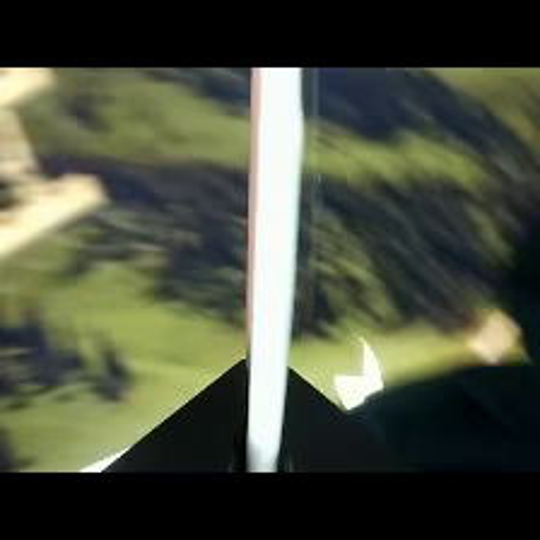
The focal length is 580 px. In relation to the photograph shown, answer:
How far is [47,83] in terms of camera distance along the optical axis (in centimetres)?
42.3

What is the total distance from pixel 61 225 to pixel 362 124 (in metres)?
0.22

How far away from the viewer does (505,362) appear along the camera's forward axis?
0.36 m

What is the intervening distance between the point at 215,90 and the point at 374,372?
223mm

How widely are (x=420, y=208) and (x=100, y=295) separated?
0.23 m

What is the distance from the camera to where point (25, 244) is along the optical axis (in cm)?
41.7

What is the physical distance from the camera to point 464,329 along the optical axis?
376 millimetres

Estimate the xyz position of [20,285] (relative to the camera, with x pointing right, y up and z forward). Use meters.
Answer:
(-0.166, -0.004, 0.415)

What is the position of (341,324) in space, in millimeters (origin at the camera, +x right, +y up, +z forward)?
(59, -29, 387)

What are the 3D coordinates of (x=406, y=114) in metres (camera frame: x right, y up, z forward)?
(0.105, 0.113, 0.393)

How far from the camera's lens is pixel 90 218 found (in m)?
0.41

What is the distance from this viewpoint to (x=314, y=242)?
15.52 inches

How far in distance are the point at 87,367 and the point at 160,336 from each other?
0.06 meters

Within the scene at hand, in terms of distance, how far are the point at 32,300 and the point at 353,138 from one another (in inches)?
9.94

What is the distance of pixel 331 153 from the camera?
1.313 feet

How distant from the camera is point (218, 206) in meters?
0.40

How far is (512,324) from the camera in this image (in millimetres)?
371

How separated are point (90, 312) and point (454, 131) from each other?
278mm
